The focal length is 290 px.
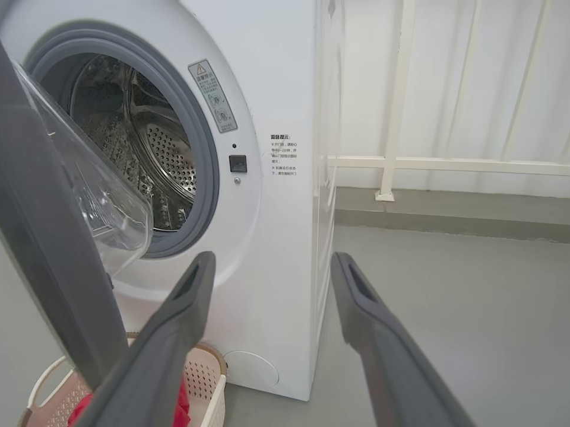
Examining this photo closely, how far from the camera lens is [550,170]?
117.5cm

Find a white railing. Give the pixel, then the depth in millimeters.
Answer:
(419, 162), 1262 millimeters

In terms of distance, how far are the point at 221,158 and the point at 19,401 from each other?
71.4 cm

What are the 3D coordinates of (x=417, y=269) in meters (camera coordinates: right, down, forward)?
(0.442, 0.190, 0.996)

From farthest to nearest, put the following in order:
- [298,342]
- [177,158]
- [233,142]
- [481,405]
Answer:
[177,158] > [481,405] > [298,342] > [233,142]

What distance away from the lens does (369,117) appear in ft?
4.201

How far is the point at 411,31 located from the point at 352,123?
0.368 m

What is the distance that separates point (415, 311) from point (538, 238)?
0.703 meters

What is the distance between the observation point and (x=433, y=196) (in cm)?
135.9

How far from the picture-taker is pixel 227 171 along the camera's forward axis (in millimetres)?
400

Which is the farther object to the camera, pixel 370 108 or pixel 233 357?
pixel 370 108

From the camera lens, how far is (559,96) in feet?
3.694

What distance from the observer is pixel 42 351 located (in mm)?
681

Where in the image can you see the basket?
(211, 379)

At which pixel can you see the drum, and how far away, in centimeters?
(145, 149), 83.9 centimeters

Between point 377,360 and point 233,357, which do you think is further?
point 233,357

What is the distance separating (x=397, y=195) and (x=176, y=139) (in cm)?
99.4

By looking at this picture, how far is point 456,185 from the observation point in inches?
54.28

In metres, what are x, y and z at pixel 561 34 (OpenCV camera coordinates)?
(0.953, -0.619, 1.056)

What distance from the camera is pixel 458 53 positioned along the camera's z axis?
3.784 ft

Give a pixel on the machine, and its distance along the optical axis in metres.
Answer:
(288,88), 0.324 metres
